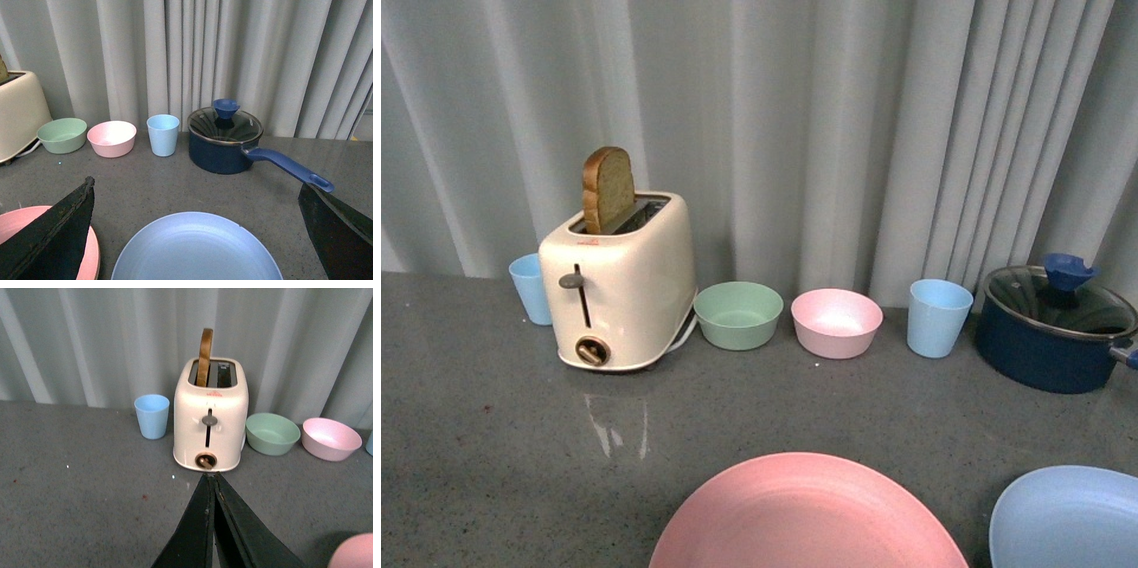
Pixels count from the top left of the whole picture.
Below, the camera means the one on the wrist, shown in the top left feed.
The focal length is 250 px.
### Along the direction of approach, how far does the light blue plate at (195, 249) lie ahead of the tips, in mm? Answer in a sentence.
Counting only the direction the gripper points, the light blue plate at (195, 249) is ahead of the jaw tips by 163 mm.

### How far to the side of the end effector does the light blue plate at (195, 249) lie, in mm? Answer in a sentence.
The left/right gap between the gripper fingers and the light blue plate at (195, 249) measures 24 mm to the right.

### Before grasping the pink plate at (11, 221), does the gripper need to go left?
Yes

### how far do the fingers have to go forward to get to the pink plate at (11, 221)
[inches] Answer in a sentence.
The approach-axis offset between the TCP and the pink plate at (11, 221) is 7.6 in.

